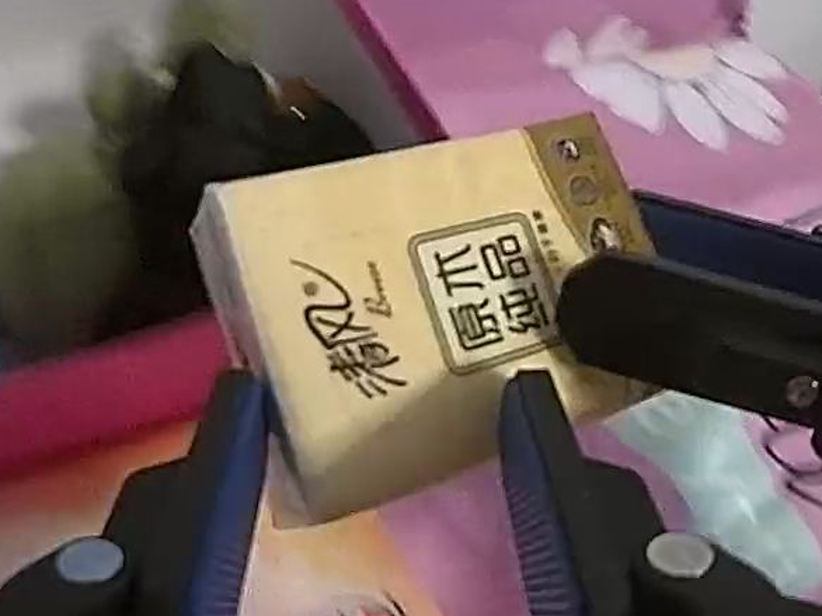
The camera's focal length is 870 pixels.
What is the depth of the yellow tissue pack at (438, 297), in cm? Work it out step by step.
Physical size ~ 5.0 cm
Endpoints: (390, 150), (491, 455)
Size in pixels = sqrt((491 - 390)**2 + (455 - 150)**2) = 321 px
Depth = focal length * physical size / size in pixels = 870 * 5.0 / 321 = 13.6 cm
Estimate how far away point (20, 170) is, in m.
0.227
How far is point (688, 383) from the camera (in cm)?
11.9
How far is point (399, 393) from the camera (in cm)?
12.0
